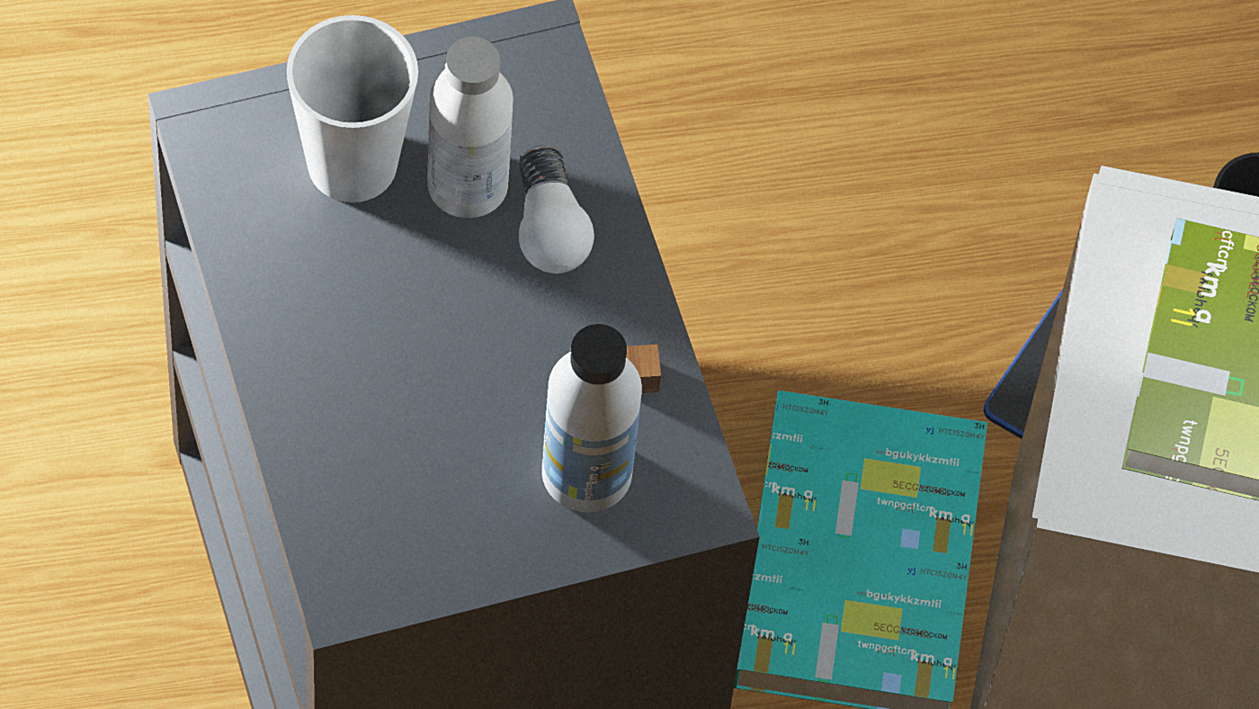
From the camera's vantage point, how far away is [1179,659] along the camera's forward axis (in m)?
2.857

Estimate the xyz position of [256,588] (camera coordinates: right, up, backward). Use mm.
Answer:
(-230, -145, -2957)

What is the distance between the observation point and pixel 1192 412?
2756 millimetres

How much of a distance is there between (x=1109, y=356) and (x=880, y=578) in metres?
0.375

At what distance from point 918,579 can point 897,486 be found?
0.226 ft

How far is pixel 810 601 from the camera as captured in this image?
3.115 meters

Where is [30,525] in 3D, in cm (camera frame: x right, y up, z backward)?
(-39.4, -11.2, -314.7)

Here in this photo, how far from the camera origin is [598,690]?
2797 millimetres

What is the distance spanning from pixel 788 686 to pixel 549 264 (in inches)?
19.38

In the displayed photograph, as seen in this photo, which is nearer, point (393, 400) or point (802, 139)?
point (393, 400)

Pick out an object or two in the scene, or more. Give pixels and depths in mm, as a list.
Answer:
- cup [352,103]: 2763 mm
- book [861,554]: 3133 mm

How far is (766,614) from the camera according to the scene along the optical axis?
311.0 cm

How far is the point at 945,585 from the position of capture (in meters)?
3.126

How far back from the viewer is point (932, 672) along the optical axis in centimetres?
309.6

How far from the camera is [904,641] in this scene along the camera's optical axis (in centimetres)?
310.5

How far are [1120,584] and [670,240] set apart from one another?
0.590m

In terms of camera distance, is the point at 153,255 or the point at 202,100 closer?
the point at 202,100
